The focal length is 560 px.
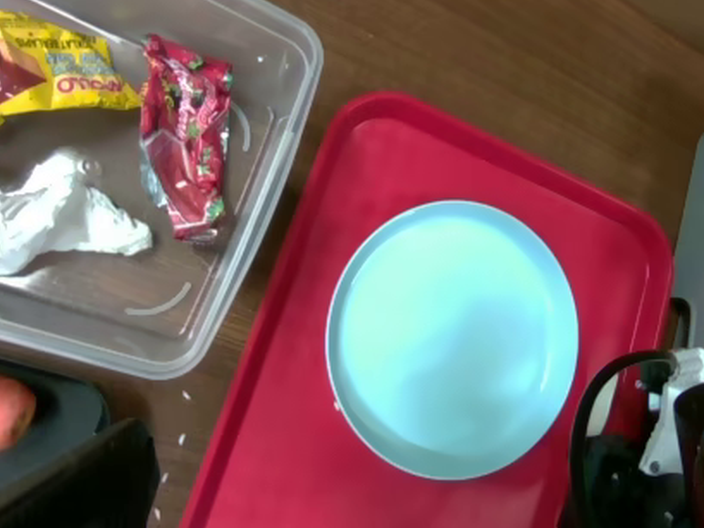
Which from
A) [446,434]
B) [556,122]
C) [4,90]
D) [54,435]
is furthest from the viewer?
[556,122]

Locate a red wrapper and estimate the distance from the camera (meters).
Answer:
(186, 129), 0.343 meters

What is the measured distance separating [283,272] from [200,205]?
6.4 cm

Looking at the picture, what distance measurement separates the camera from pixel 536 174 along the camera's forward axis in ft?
1.344

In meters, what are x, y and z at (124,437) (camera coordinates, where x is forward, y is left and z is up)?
(0.093, 0.035, -0.027)

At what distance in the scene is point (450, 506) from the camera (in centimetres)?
37.8

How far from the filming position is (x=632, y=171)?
0.444 metres

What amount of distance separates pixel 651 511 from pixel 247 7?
0.333 metres

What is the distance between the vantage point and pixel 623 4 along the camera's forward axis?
456 millimetres

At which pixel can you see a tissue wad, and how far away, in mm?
(26, 215), 322 mm

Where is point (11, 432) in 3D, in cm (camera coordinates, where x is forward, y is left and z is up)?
(30.0, 16.5, -8.3)

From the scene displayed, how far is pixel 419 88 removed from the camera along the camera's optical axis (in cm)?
40.3

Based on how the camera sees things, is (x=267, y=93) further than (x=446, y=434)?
No

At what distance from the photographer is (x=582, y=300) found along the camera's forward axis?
1.373 ft

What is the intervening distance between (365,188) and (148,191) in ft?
0.440

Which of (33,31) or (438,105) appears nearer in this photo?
(33,31)

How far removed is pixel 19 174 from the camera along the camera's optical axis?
336 mm

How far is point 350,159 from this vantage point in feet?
1.257

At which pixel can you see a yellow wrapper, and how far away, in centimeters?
[0,76], 29.4 centimeters

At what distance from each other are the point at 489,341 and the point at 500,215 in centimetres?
9.0
